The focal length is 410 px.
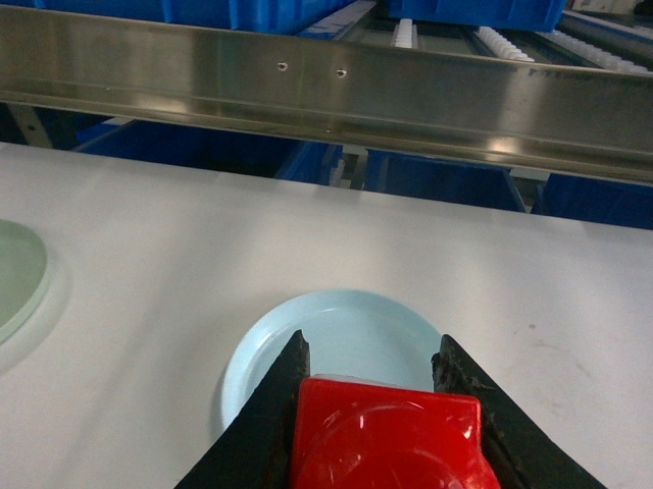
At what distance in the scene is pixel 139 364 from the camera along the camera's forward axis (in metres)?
0.32

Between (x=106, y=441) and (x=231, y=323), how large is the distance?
4.85 inches

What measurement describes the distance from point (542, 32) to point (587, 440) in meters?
0.80

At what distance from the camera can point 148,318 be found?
0.36 m

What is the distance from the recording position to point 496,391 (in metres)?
0.07

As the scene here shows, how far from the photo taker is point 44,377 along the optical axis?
12.25 inches

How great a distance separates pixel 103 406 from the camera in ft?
0.98

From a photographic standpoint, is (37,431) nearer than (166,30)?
Yes

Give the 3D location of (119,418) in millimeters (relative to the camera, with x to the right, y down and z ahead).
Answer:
(-154, 119, 292)

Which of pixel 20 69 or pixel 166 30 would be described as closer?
pixel 166 30

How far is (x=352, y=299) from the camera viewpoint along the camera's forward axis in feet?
1.21

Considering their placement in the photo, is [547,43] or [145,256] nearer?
[145,256]

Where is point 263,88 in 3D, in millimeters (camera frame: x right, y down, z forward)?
(-70, -164, 403)

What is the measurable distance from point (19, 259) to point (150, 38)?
0.809 feet

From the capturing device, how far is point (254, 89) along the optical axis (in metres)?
0.41

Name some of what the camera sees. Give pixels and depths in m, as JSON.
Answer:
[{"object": "pale blue plate", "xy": [347, 325], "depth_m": 0.358}, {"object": "red block", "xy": [388, 432], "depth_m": 0.065}]

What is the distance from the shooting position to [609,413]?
31.7 cm

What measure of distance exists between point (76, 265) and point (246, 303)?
17.4 centimetres
